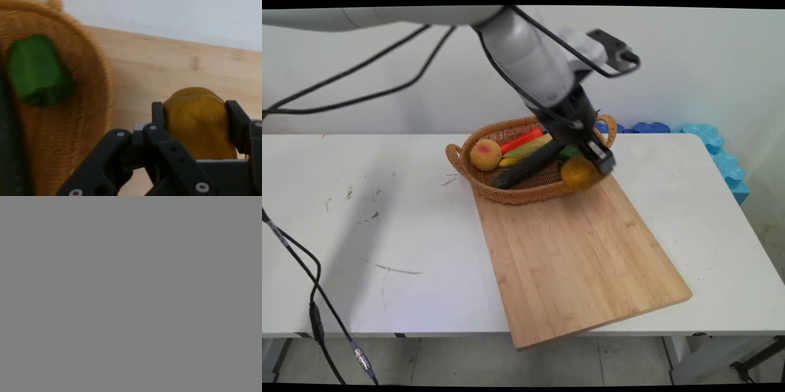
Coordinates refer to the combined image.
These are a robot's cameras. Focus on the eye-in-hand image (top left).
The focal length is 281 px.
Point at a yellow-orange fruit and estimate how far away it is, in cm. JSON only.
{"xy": [200, 124], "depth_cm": 17.1}
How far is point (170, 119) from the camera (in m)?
0.18
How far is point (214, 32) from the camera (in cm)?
42.4
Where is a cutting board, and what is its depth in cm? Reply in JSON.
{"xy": [186, 70], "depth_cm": 39.3}
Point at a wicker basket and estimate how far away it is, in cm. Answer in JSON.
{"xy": [88, 112], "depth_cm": 37.7}
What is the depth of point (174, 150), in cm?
11.7
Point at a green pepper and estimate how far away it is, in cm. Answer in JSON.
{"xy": [37, 70], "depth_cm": 33.8}
